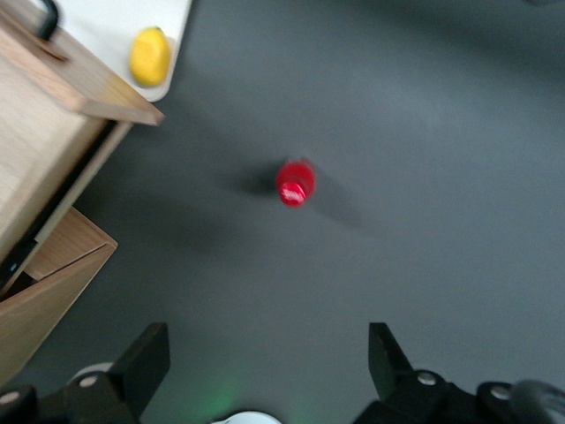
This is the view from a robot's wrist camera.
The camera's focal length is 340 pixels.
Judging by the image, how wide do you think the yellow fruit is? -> I'd say 5.8 cm.
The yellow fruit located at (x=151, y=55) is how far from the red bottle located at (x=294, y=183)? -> Looks like 29.5 cm.
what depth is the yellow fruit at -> Maybe 48.5 cm.
